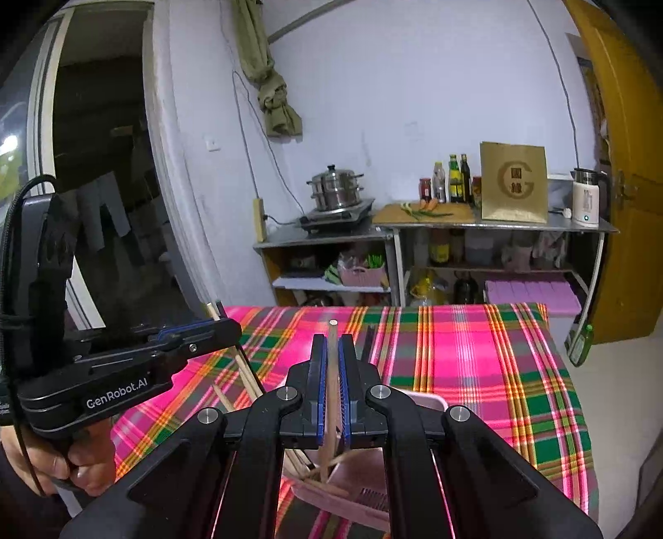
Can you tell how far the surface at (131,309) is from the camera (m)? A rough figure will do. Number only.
2.27
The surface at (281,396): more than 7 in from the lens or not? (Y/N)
N
